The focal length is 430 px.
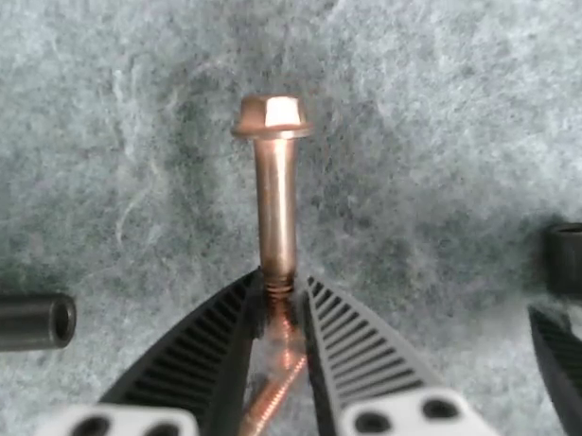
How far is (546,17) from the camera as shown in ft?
0.482

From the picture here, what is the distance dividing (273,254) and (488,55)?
0.104 meters

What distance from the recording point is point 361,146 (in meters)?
0.147

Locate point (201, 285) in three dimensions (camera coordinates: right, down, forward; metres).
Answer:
(-0.031, 0.023, 0.149)

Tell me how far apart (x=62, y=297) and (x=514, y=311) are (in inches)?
6.16

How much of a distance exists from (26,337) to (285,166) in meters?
0.099

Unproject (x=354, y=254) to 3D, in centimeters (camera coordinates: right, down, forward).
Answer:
(2.2, 1.3, 15.0)

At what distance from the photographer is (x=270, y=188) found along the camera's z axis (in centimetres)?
10.5

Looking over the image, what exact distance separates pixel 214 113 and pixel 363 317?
8.4 cm

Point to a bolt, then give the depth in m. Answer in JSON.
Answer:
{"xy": [276, 192], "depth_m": 0.105}

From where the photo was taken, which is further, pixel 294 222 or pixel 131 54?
pixel 131 54

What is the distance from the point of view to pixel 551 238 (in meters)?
0.147

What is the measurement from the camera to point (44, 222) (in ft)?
0.475

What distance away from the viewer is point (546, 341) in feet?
0.392

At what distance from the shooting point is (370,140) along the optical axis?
147mm

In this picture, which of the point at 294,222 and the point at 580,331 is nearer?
the point at 294,222

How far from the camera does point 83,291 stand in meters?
0.147
